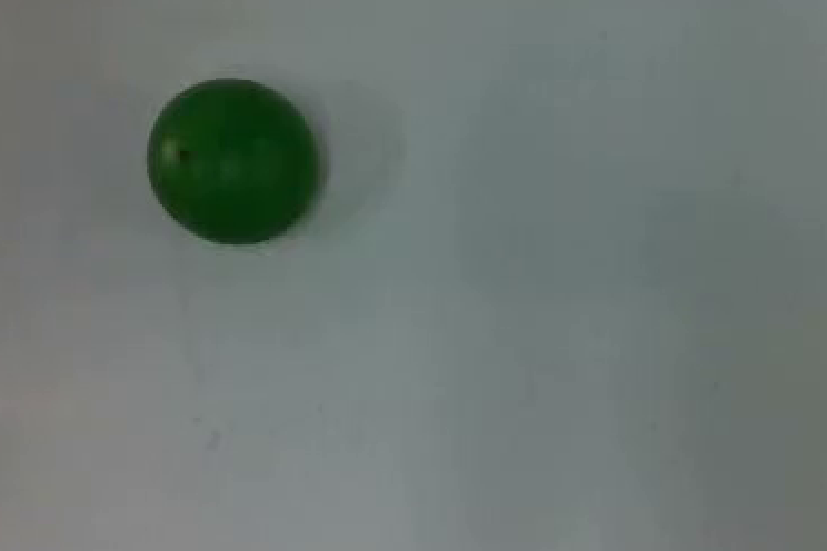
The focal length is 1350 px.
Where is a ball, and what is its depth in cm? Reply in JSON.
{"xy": [230, 161], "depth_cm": 35.2}
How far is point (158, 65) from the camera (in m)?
0.400
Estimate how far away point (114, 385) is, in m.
0.375
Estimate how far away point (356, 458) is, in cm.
36.7
